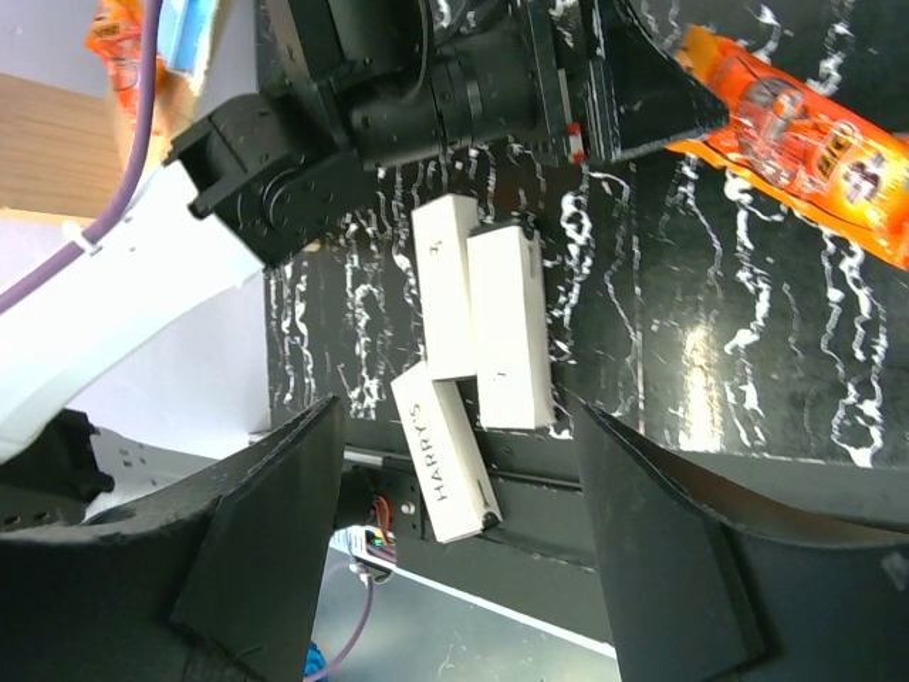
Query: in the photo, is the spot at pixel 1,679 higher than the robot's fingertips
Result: No
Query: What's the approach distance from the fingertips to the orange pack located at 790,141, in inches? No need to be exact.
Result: 9 inches
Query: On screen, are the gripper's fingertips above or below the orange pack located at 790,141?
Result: Below
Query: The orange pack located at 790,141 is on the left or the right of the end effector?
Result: Right
